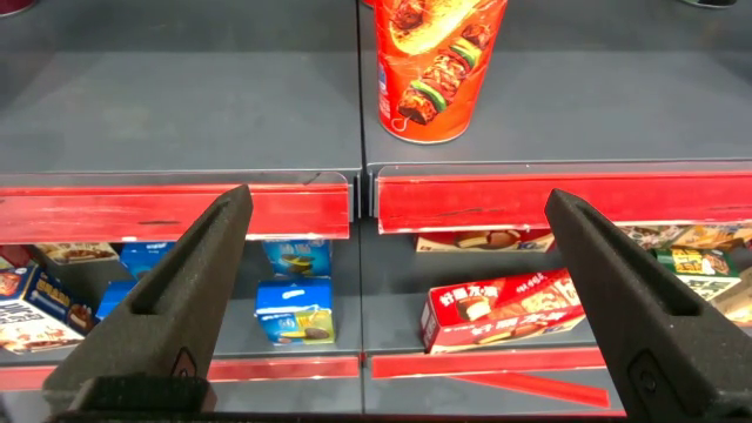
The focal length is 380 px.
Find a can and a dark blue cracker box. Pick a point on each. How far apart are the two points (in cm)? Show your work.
Can: at (435, 33), depth ≈ 21.0 cm
Dark blue cracker box: at (294, 301), depth ≈ 49.3 cm
Gap in the image plane ≈ 25.3 cm
Depth gap = 49.3 − 21.0 = 28.3 cm
Straight-line distance = √(gap in the image plane² + depth gap²) = √(25.3² + 28.3²) = 38.0 cm
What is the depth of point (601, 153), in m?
0.27
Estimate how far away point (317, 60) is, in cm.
33.0
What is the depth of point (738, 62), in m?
0.33
